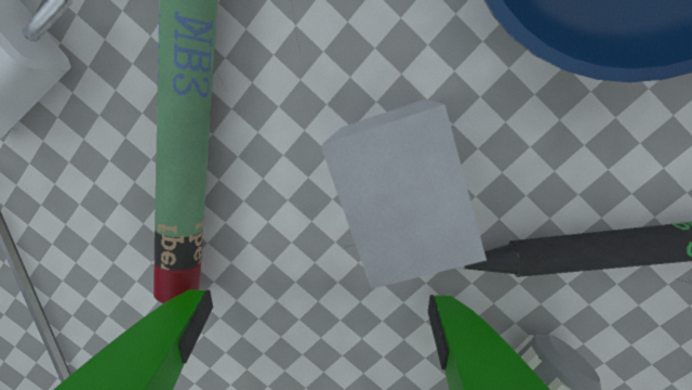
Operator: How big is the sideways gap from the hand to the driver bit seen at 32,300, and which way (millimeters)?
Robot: Left by 114 millimetres
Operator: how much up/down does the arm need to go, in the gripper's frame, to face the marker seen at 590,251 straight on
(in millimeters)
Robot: Up by 25 millimetres
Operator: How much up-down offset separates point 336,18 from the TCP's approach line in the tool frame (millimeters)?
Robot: Up by 87 millimetres
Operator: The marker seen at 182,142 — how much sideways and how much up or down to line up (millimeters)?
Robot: Left by 40 millimetres, up by 54 millimetres
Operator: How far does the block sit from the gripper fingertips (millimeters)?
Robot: 62 millimetres
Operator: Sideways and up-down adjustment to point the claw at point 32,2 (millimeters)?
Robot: Left by 90 millimetres, up by 91 millimetres
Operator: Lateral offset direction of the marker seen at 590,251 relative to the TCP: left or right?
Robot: Right
